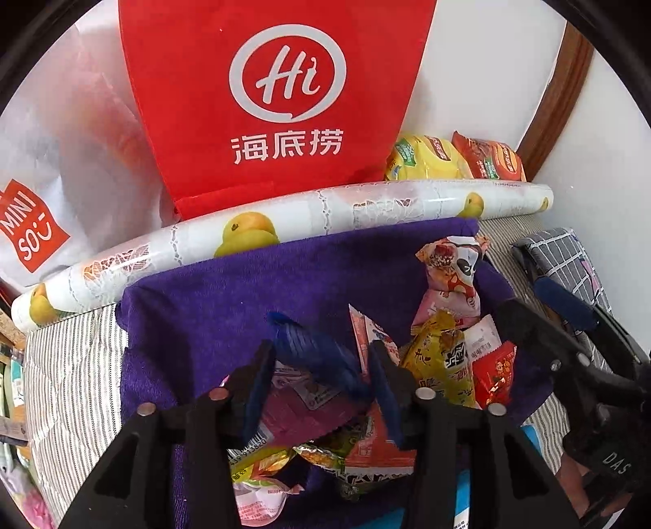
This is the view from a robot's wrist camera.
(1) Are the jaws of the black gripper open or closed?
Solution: Open
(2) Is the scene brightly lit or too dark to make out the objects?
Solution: It is brightly lit, and the objects are easy to make out.
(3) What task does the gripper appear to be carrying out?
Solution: Picking up small wrapped snacks
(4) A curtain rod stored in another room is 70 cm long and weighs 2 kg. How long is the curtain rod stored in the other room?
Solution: 70 cm
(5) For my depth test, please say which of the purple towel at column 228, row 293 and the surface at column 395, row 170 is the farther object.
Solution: the surface at column 395, row 170
